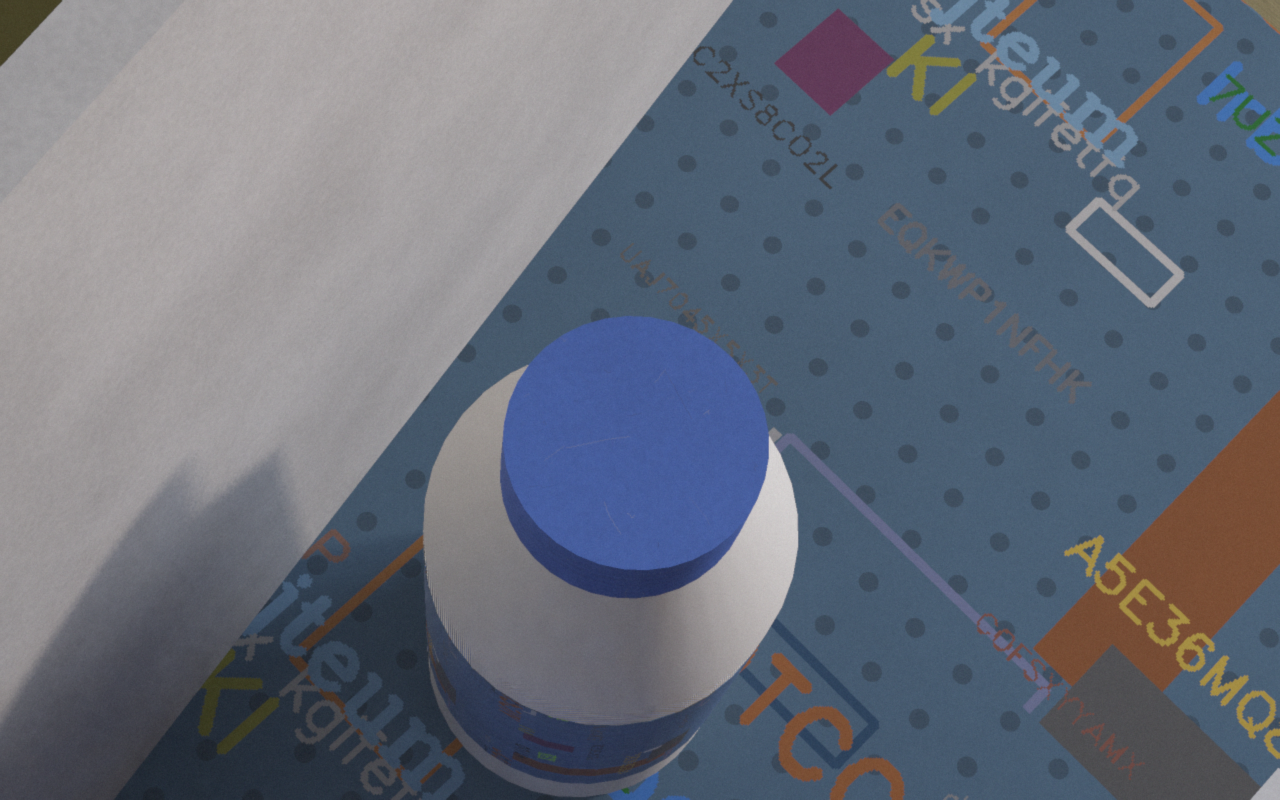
What's the depth to the bottle at <602, 555>? Roughly is fine. -> around 211 millimeters
What's the depth to the point at <76, 485>? Roughly is fine. -> around 206 millimeters
closest to cam between the point at <561, 72> and the point at <440, 537>? -> the point at <440, 537>
does the point at <867, 33> exceed 200 millimeters in distance from the camera -> yep
Camera distance of the point at <420, 627>? Roughly is fine. -> around 318 millimeters
Is the distance from the camera to the point at <1013, 531> greater than the distance to the point at <54, 760>? -> yep
